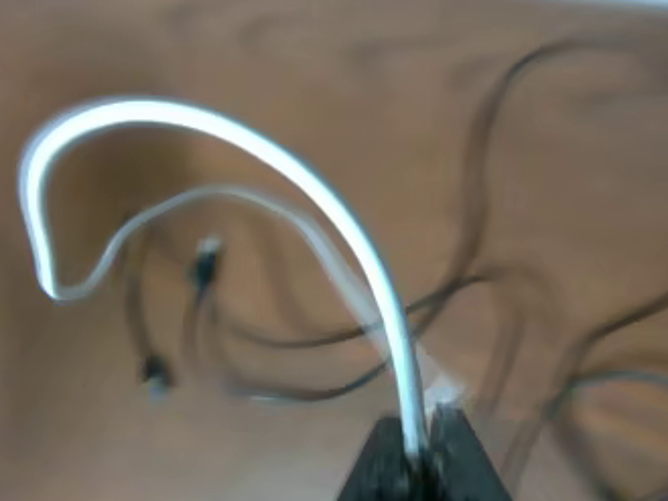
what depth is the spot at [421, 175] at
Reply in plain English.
Looks like 52cm.
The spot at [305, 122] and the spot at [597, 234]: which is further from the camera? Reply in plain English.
It's the spot at [305, 122].
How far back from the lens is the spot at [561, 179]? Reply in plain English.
The camera is 49cm from the spot at [561, 179].
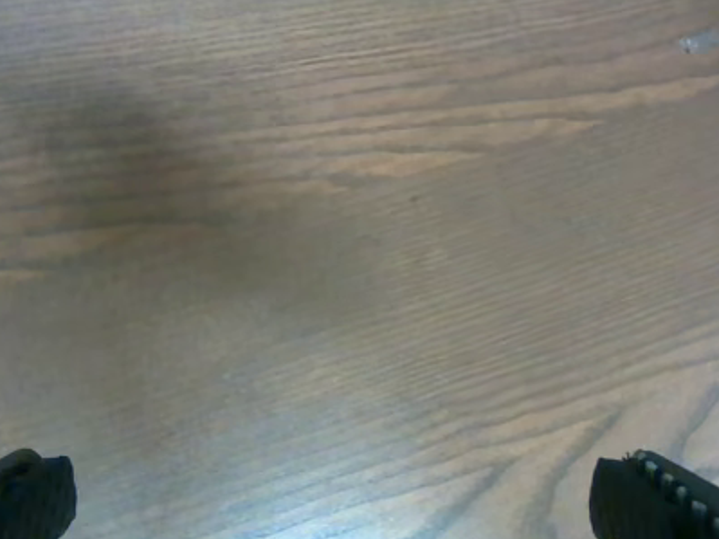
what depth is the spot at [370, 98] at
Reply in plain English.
Looks like 38cm.
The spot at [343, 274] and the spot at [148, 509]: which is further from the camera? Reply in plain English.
It's the spot at [343, 274].
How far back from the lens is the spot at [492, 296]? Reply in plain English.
The camera is 36cm from the spot at [492, 296].
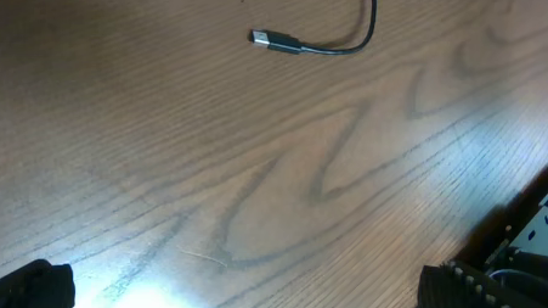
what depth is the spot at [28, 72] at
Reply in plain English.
Looks like 22cm.
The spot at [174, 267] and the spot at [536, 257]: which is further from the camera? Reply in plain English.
It's the spot at [536, 257].
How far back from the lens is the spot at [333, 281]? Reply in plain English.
The camera is 34cm from the spot at [333, 281].
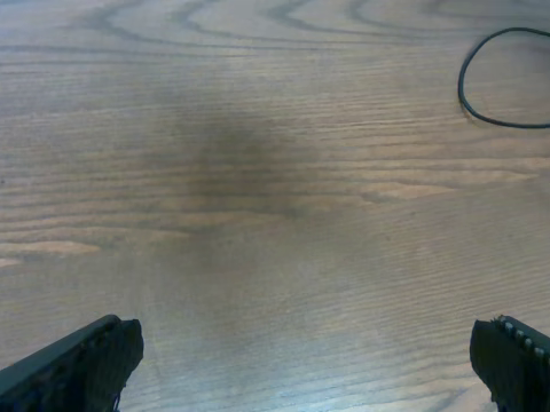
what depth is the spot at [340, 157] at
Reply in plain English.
Looks like 38cm.
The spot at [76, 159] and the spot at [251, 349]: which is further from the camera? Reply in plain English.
It's the spot at [76, 159].
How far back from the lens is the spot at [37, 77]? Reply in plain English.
The camera is 39cm from the spot at [37, 77].
